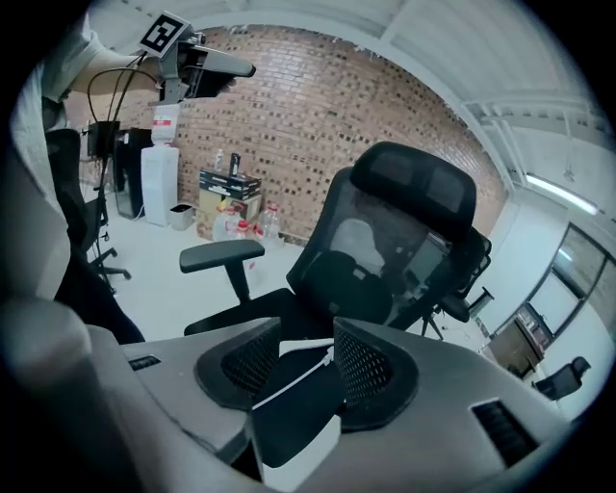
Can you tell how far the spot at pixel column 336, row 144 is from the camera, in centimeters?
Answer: 198.8cm.
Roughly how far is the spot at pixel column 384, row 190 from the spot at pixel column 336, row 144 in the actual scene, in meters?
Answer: 1.994m.
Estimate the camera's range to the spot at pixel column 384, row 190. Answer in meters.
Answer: 0.541m.
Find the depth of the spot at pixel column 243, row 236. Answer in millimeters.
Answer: 1428mm.
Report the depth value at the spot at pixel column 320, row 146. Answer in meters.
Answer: 2.015m.
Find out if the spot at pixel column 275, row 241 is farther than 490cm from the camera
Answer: No.
